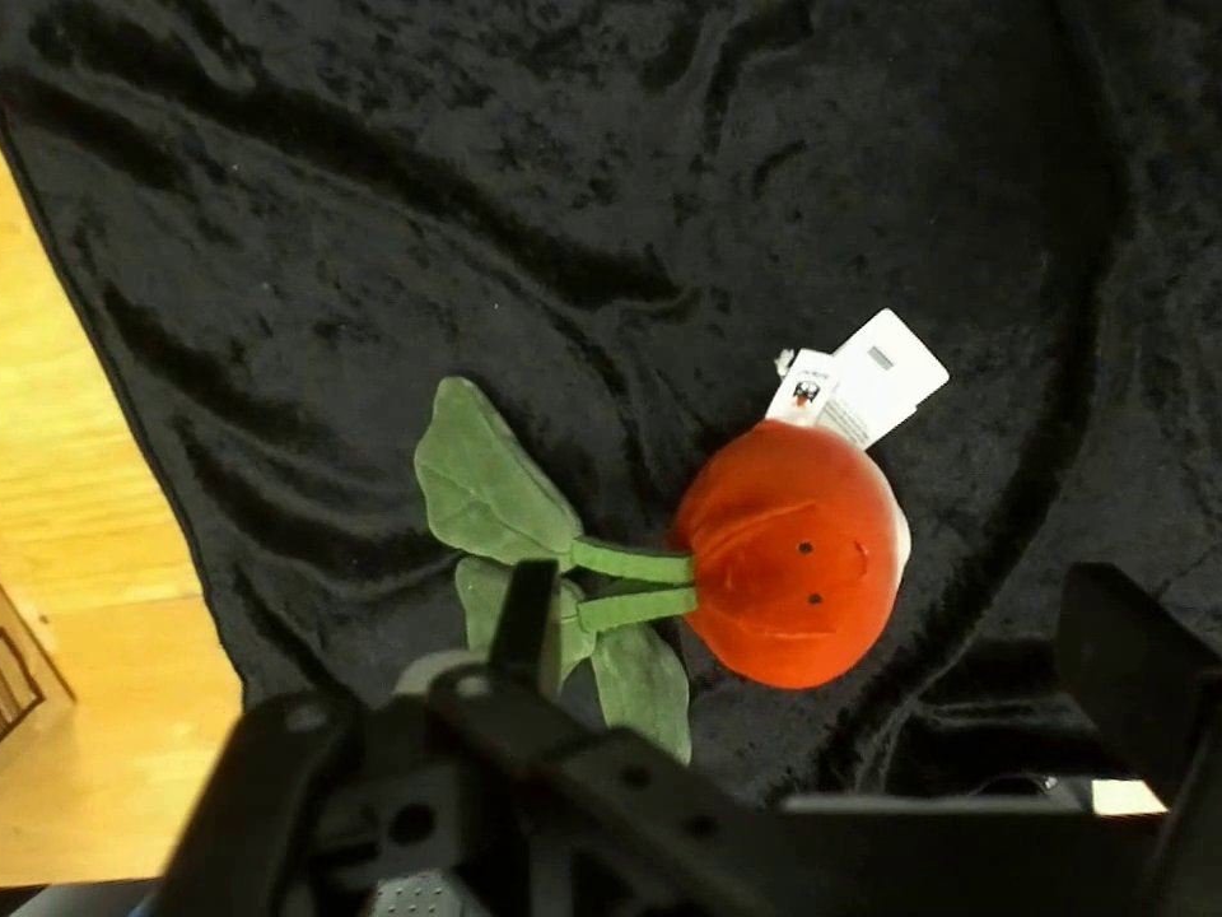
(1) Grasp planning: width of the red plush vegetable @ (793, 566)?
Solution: 7.1 cm
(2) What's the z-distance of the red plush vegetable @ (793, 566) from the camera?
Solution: 27.2 cm
